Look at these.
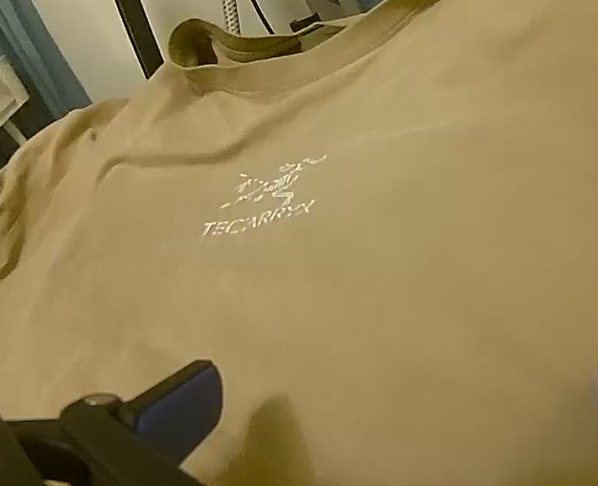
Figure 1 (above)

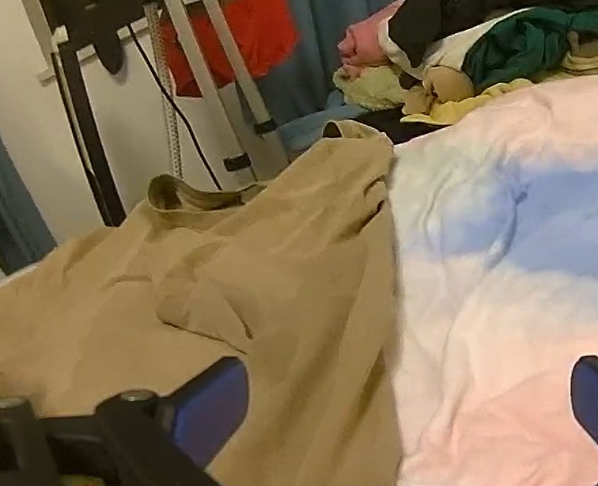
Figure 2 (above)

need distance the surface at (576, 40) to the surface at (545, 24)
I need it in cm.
8.1 cm
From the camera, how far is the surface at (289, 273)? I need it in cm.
42.5 cm
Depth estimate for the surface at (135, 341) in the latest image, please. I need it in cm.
42.4 cm
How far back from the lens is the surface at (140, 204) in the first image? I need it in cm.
31.4 cm
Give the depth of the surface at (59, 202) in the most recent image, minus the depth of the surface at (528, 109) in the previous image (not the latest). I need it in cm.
163.0 cm
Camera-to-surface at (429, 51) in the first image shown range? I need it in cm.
29.1 cm
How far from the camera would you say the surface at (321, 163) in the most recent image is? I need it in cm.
50.9 cm
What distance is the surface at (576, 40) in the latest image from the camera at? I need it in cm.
102.4 cm
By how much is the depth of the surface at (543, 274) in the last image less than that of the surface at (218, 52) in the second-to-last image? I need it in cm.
6.1 cm
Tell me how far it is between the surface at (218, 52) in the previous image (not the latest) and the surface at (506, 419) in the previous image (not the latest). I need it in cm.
34.0 cm
